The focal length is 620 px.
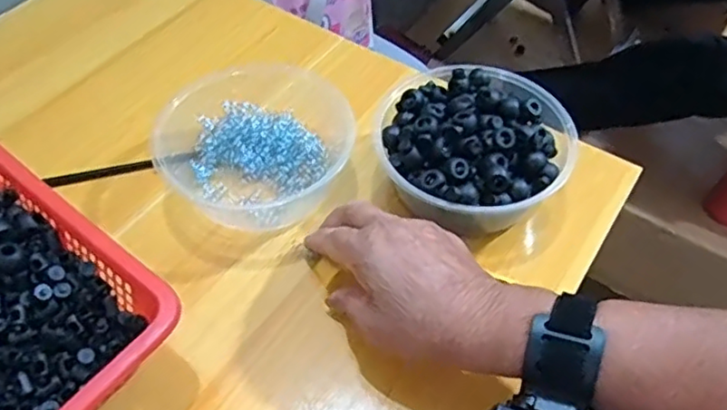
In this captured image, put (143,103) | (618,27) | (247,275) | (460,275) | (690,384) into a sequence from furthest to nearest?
(618,27) > (143,103) > (247,275) > (460,275) > (690,384)

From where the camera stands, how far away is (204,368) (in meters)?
0.393

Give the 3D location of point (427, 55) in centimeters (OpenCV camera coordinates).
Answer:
(11.6, -27.2, 112.1)

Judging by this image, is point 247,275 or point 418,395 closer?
point 418,395

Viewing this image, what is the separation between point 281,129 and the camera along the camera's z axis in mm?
491

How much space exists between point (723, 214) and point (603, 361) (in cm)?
109.9

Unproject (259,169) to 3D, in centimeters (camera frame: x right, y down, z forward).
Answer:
(-8.1, -2.8, 48.3)

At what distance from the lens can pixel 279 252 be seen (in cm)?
44.4

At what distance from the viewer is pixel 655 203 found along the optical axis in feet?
3.634

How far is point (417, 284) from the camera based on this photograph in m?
0.340

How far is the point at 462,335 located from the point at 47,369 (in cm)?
23.4

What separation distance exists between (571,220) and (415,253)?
18.1cm

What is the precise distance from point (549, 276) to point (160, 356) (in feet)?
0.903

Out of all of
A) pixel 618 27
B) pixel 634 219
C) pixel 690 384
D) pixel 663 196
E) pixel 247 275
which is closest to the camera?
pixel 690 384

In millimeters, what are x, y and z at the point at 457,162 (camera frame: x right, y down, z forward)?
(64, -29, 419)

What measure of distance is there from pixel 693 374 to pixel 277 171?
313 mm

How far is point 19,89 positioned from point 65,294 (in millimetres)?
287

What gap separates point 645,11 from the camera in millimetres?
1295

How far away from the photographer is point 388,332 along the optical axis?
1.140 ft

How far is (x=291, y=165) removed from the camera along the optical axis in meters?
0.484

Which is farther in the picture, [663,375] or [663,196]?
[663,196]

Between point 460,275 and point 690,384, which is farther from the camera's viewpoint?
point 460,275

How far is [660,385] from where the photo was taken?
0.294 meters
